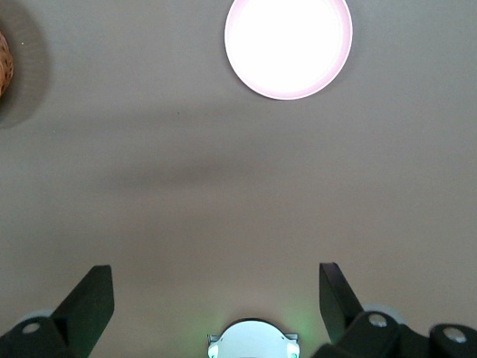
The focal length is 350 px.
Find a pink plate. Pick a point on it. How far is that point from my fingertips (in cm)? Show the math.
Where the fingertips would meet: pixel (216, 269), depth ≈ 16.4 cm
Pink plate: pixel (288, 26), depth ≈ 55.2 cm
Forward = object depth - fingertip depth = 55.2 - 16.4 = 38.8 cm
Right of the fingertips ≈ 8.8 cm
Down from the fingertips ≈ -24.1 cm
Distance = √(forward² + right² + down²) = √(38.8² + 8.8² + (-24.1)²) = 46.5 cm
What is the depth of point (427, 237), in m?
0.634
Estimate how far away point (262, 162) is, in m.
0.618
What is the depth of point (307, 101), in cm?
58.7
